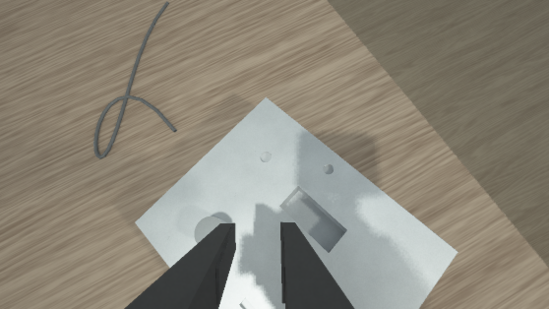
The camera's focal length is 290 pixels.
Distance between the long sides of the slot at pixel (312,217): 0.02 metres
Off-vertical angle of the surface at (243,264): 90 degrees
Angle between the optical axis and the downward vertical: 19 degrees
